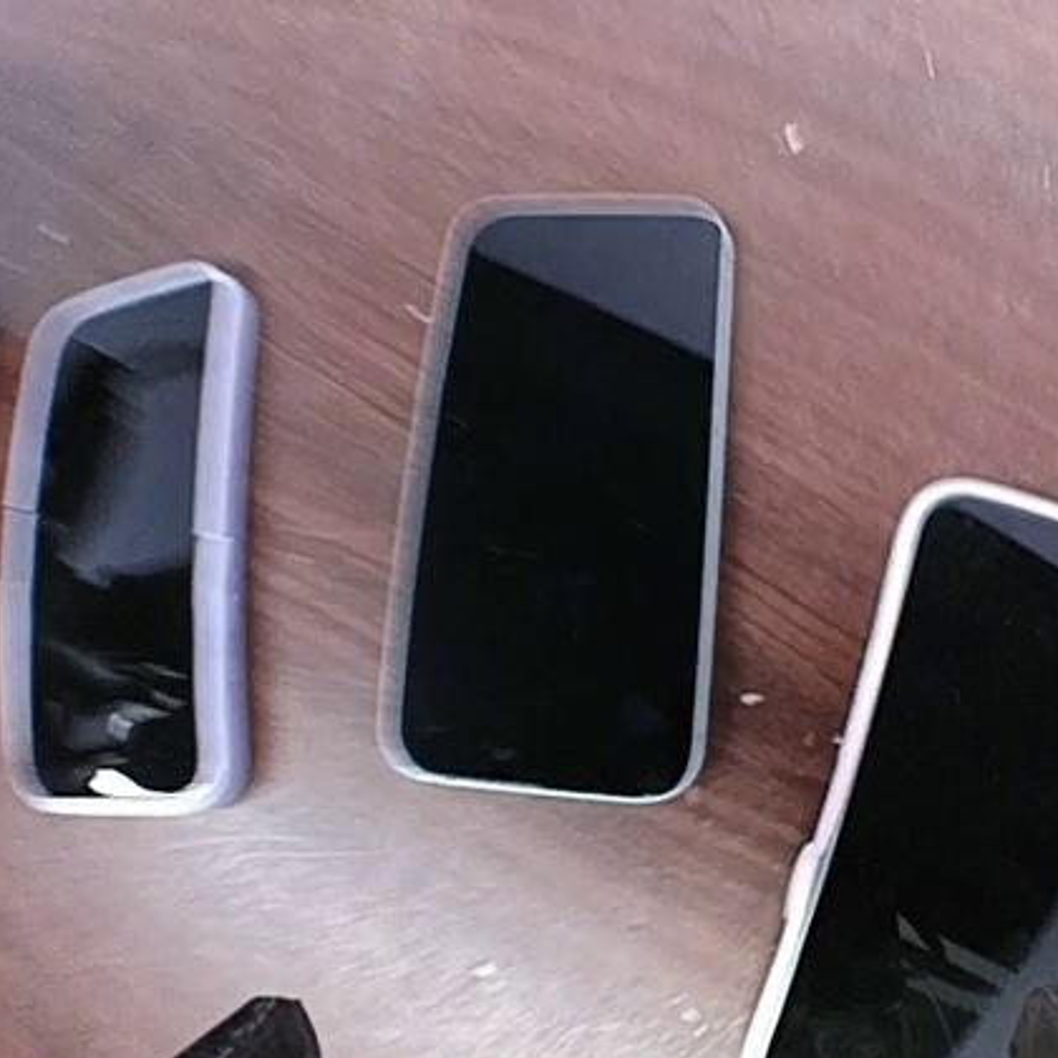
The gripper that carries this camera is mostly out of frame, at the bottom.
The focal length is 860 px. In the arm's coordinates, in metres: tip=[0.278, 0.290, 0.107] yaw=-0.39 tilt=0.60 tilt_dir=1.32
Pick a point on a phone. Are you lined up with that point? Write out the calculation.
Phone: pixel (966, 875)
Going straight down, the gripper lands at: (703, 914)
Error right in the image ≈ 0.058 m
Error up in the image ≈ 0.008 m
Image right, in the arm's axes = (cos(yaw), sin(yaw)) = (cos(-0.39), sin(-0.39)) = (0.925, -0.380)
Image up, in the arm's axes = (-sin(yaw), cos(yaw)) = (0.380, 0.925)
Move = error right × image right + error up × image up = 0.058 × (0.925, -0.380) + 0.008 × (0.380, 0.925) = (0.057, -0.015) m
New position = tip + move = (0.278, 0.290) + (0.057, -0.015) = (0.335, 0.275) m
Length of the move = √(0.057² + (-0.015)²) = 0.059 m
Lined up (within 0.02 m)? 0.059 ≥ 0.02, so no
